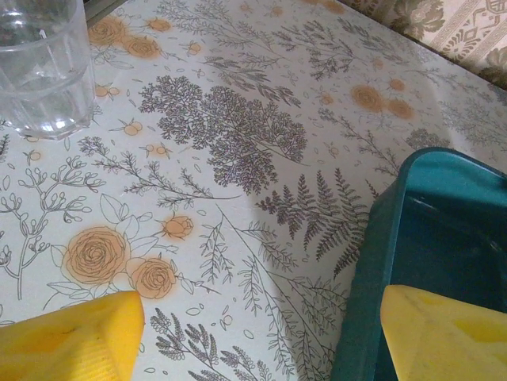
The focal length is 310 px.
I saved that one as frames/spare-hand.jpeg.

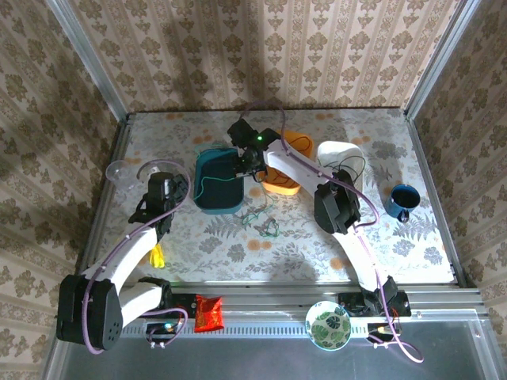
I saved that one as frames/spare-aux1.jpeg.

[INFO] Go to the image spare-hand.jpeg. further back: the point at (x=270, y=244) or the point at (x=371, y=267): the point at (x=270, y=244)
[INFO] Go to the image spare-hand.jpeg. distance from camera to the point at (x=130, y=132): 25 cm
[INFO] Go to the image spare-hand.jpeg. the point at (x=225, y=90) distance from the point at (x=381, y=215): 18 cm
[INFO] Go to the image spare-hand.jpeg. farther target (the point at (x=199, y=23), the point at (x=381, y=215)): the point at (x=199, y=23)
